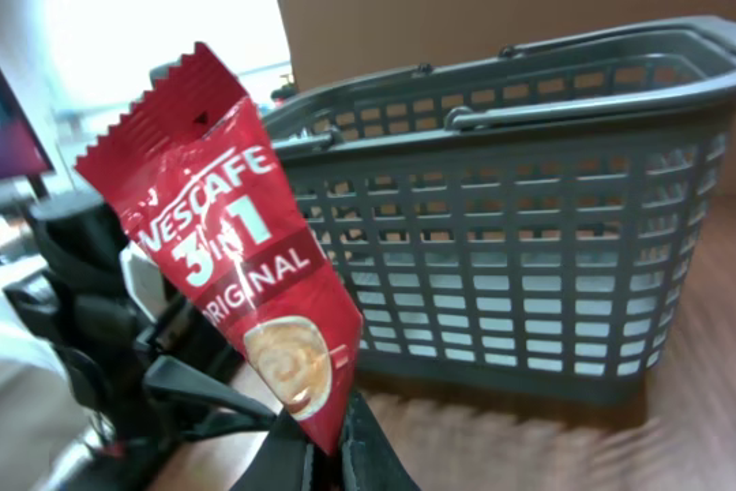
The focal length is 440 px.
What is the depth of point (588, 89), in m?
0.482
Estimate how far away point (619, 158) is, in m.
0.268
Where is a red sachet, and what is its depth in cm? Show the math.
Pixel: (183, 165)
Opposite edges: (135, 105), (356, 349)
Span in pixels = √((356 − 135)² + (349 − 105)²) = 329 px
Actual span ≈ 5.7 cm
Distance from the camera = focal length × actual span ÷ span in pixels = 440 × 5.7 ÷ 329 = 7.6 cm
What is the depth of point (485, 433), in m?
0.390
